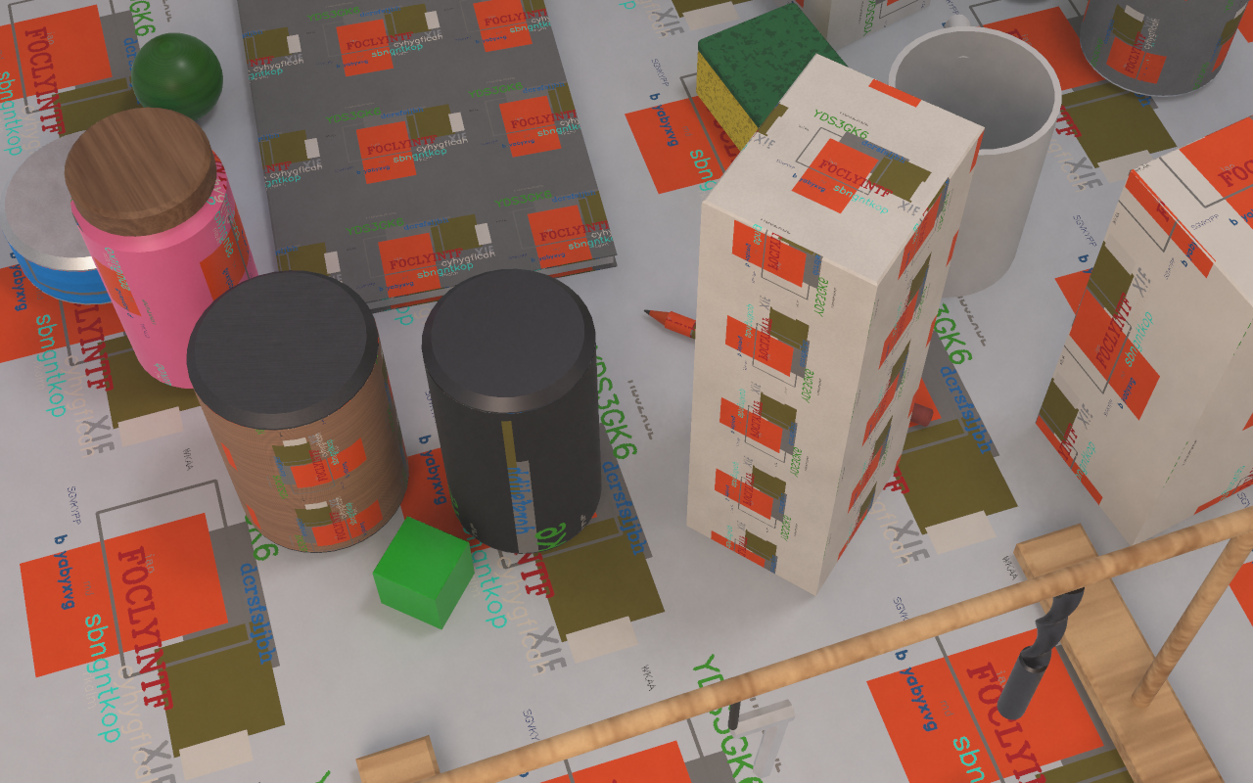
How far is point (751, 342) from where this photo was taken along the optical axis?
1.936 ft

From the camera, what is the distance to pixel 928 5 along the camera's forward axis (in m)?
0.895

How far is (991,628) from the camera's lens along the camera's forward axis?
70.4 cm

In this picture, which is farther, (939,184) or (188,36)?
(188,36)

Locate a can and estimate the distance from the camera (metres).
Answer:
(301, 408), 0.634 metres

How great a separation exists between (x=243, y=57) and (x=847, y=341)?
452mm

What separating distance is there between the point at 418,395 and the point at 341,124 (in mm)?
161

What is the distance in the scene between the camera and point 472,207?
0.813m

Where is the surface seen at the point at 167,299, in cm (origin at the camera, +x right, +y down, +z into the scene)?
(-19.1, -3.9, 70.6)

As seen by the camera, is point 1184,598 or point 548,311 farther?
point 1184,598

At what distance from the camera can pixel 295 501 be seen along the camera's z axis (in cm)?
68.2

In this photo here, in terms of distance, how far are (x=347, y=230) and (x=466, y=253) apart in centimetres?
5.9

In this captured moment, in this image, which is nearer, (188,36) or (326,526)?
(326,526)

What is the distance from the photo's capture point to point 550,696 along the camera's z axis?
2.260ft

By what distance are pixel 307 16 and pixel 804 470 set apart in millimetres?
407

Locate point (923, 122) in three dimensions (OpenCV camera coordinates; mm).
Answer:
(98, -89, 560)

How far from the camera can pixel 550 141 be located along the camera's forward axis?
835mm

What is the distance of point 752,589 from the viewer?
71.4 centimetres
